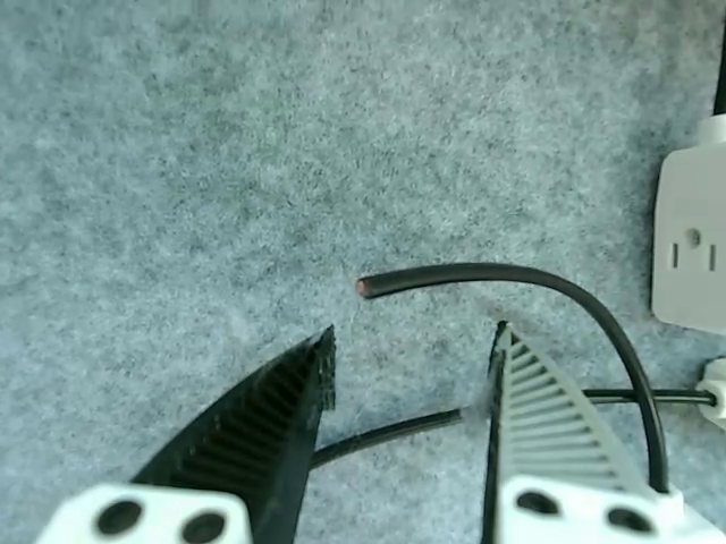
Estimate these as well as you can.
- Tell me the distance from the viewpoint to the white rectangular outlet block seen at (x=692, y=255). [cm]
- Roughly 13.5 centimetres from the viewpoint.
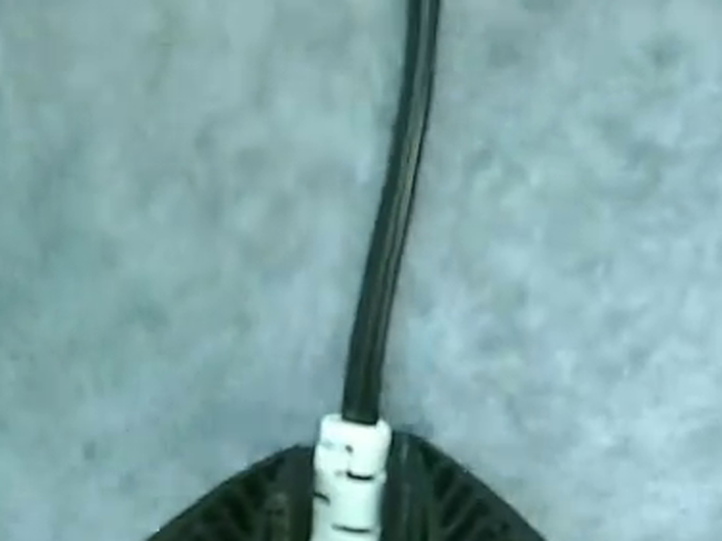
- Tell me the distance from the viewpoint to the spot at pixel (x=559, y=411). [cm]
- Roughly 13.9 centimetres from the viewpoint.
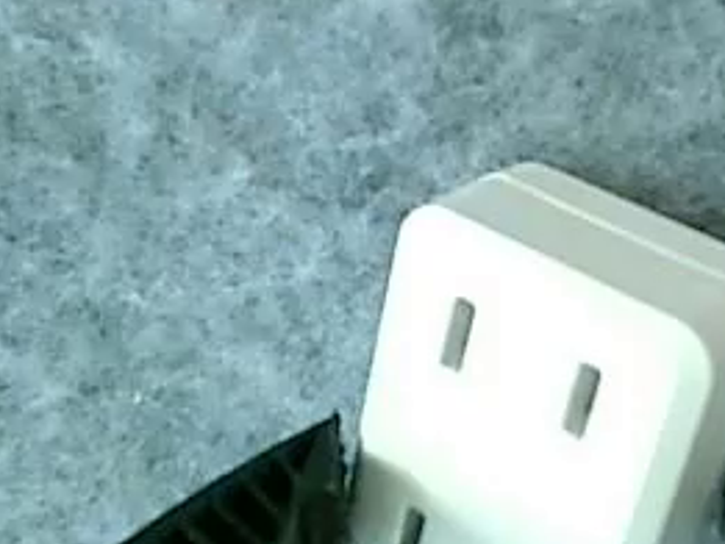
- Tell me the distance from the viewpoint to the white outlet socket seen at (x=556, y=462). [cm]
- Roughly 10.7 centimetres from the viewpoint.
